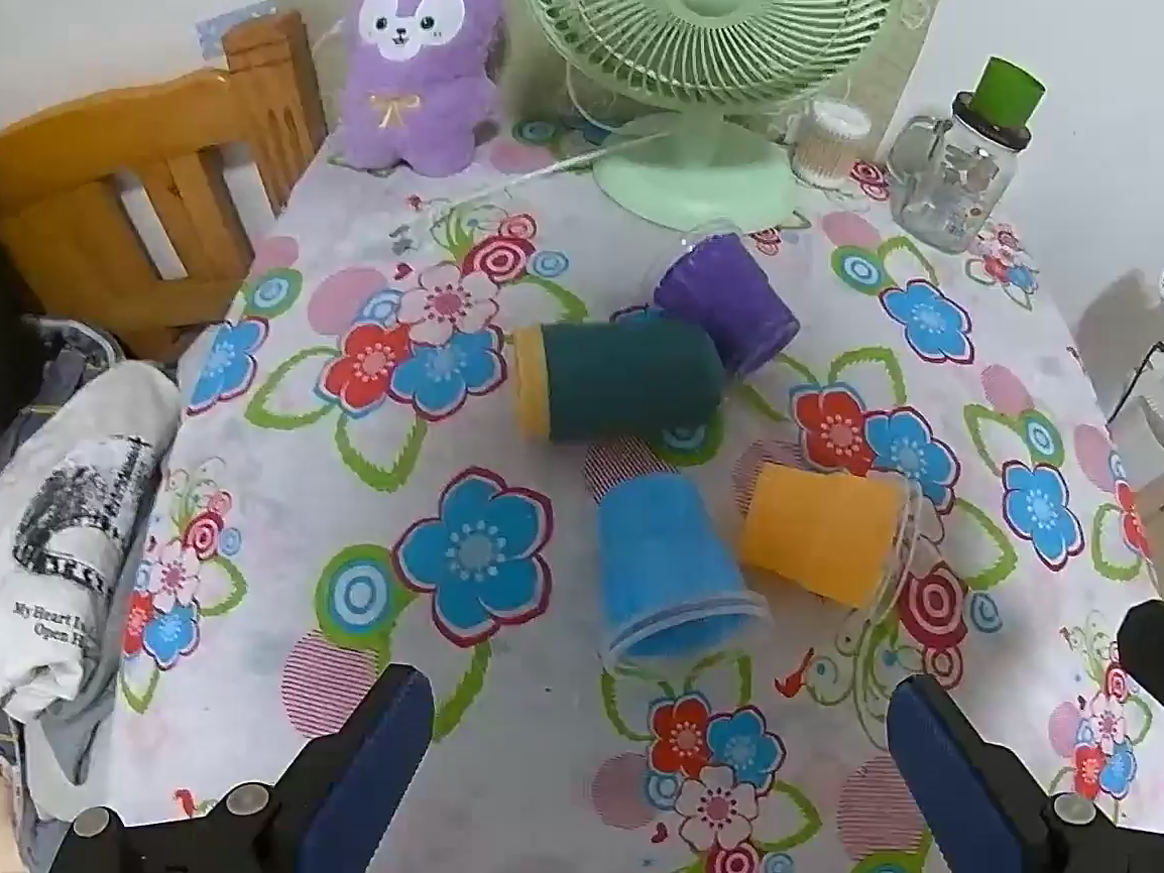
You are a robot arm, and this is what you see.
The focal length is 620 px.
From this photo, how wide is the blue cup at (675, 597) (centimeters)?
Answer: Roughly 5.9 centimeters.
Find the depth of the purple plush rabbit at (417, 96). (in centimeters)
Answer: 38.1 centimeters.
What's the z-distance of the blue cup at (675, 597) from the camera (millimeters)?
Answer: The depth is 248 millimeters.
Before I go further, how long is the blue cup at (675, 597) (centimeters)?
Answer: I'd say 9.2 centimeters.
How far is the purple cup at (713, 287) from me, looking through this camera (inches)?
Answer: 13.6 inches or so.
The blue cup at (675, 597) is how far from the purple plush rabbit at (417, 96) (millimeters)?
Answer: 425 millimeters
